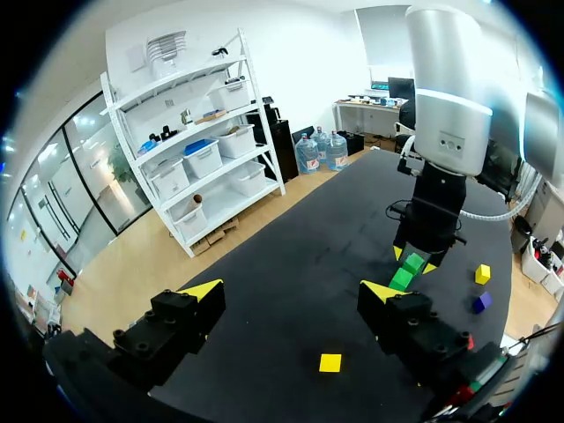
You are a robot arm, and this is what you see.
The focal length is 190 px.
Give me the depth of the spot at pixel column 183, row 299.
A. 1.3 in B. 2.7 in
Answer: B
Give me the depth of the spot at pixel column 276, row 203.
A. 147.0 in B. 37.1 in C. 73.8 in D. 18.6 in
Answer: C
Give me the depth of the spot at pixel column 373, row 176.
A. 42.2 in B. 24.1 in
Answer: B
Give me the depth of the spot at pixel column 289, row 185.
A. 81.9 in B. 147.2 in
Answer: A
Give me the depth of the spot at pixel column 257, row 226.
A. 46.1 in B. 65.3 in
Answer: B
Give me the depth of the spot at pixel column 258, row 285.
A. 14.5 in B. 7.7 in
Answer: A
